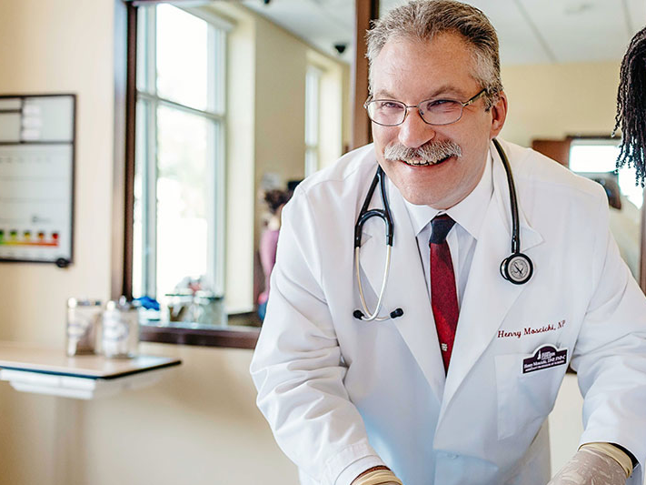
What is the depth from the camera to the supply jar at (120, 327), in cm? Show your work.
Opposite edges: (121, 296), (121, 358)
Real size across the view ≈ 21.0 cm
Size in pixels = 358 - 296 = 62 px
Focal length ≈ 740 px
Distance = focal length * real size / size in pixels = 740 * 21.0 / 62 = 250.6 cm
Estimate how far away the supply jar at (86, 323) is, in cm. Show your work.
Opposite edges: (84, 299), (83, 355)
Real size across the view ≈ 19.4 cm
Size in pixels = sqrt((84 - 83)^2 + (355 - 299)^2) = 56 px
Distance = focal length * real size / size in pixels = 740 * 19.4 / 56 = 256.4 cm
